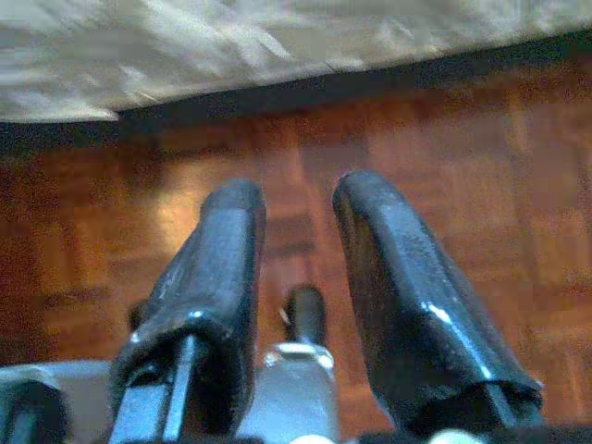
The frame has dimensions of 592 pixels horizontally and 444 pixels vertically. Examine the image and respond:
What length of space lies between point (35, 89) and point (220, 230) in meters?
0.49

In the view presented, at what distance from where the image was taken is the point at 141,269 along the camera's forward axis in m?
0.69

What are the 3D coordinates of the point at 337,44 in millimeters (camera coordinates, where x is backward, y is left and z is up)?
(-468, -57, 220)

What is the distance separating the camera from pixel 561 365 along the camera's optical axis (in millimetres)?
698

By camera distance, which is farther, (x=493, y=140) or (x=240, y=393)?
(x=493, y=140)

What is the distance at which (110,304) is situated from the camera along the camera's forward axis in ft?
2.28

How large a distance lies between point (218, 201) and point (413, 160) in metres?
0.66

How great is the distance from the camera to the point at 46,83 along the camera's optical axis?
1.415ft

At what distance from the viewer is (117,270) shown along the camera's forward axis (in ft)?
2.25

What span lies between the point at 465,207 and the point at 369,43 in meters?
0.37

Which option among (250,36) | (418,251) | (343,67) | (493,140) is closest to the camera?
(418,251)

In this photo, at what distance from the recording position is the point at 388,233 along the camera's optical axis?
6.7 cm

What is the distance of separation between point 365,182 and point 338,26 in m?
0.41

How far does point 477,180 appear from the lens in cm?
68.6

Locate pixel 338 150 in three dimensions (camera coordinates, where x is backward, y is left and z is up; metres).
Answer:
(-0.675, -0.083, 0.124)

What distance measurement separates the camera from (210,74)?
477mm

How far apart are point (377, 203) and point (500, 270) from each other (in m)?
0.73

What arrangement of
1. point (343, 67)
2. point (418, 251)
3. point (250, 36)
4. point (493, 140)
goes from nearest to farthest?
1. point (418, 251)
2. point (250, 36)
3. point (343, 67)
4. point (493, 140)

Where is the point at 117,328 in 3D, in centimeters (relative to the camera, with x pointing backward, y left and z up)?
(-69.6, 32.8, -20.8)

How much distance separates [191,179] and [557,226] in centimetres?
68.6

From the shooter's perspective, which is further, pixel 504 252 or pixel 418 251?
pixel 504 252

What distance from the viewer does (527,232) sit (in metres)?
0.69
